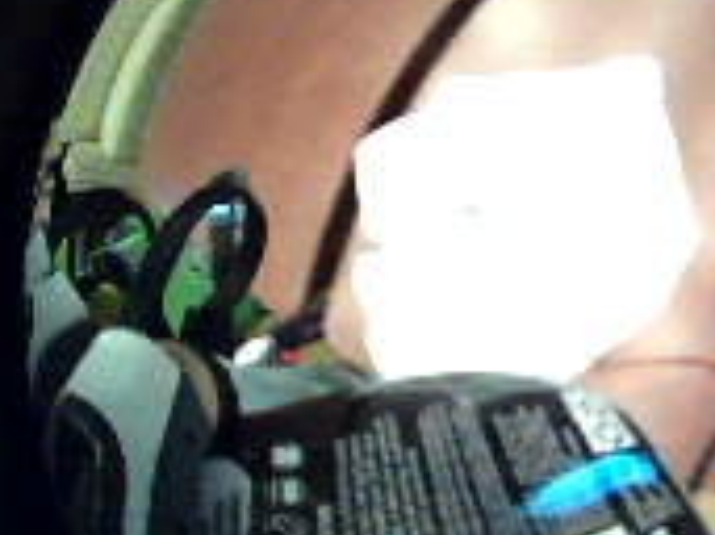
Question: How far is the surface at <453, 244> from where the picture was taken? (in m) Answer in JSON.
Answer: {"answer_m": 0.306}

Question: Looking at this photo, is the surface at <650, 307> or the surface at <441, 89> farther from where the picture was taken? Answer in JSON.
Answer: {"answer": "surface at <441, 89>"}

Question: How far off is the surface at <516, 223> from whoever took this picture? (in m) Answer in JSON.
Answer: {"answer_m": 0.274}

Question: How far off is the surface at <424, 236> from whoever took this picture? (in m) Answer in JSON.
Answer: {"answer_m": 0.320}

